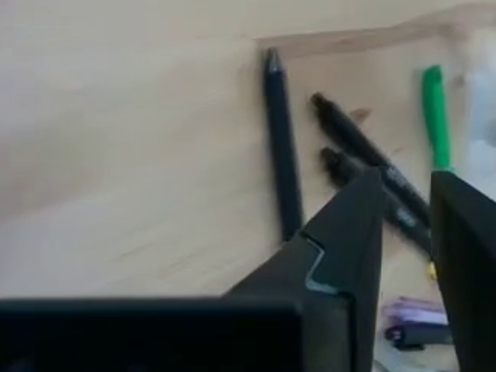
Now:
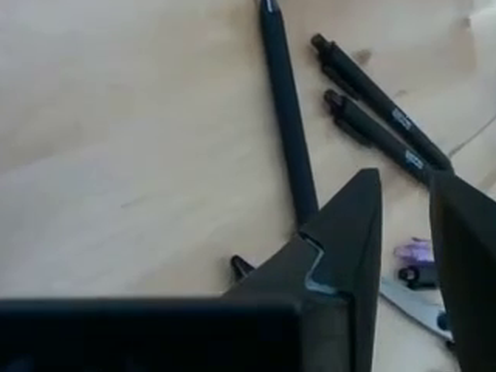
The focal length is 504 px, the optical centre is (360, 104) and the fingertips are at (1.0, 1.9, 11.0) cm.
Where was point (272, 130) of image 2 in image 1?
[268, 186]
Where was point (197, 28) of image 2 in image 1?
[202, 87]
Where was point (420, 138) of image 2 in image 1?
[413, 197]
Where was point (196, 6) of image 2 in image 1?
[203, 66]
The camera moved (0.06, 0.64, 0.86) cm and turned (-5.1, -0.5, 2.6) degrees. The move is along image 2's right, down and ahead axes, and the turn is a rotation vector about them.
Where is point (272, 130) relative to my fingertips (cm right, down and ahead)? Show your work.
In image 1: (268, 186)
Lens distortion: small
Without the rotation = (268, 186) rotated by (5.1, 0.5, -2.6) degrees = (276, 144)
Parallax in y = 144 − 130 = 14 px
Pixels from centre = 144 − 104 = 40 px
Depth = (focal length × move down − pixels from centre × move ahead) / parallax = (504 × 0.64 − 40 × 0.86) / 14 = (322.56 − 34.4) / 14 = 288.16 / 14 = 20.6 cm
Right of the camera = (x − centre x) × depth / focal length = (272 − 360) × 20.6 / 504 = -3.6 cm
Down from the camera = (y − centre y) × depth / focal length = (130 − 104) × 20.6 / 504 = 1.1 cm
Offset = (right, down, depth) − fingertips = (-3.6, 1.1, 20.6) − (1.0, 1.9, 11.0) = (-4.6, -0.8, 9.6) cm
Would the fingertips close on that exact spot? no
